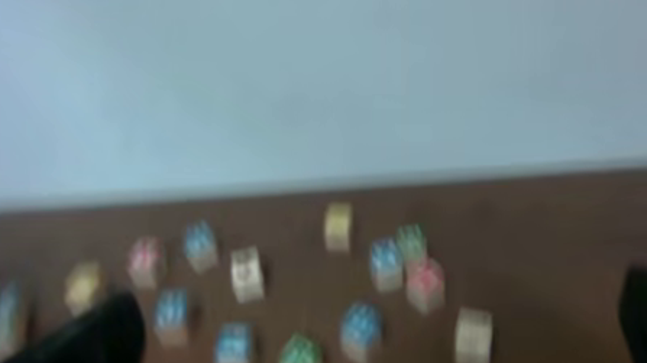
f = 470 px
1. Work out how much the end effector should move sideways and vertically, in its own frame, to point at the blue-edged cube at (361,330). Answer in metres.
Shift 0.008 metres left and 0.274 metres down.
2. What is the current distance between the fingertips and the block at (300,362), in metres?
roughly 0.372 metres
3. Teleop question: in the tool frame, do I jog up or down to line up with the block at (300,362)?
It's down.
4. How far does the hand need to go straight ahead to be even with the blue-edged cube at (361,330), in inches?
Still 10.3 inches.
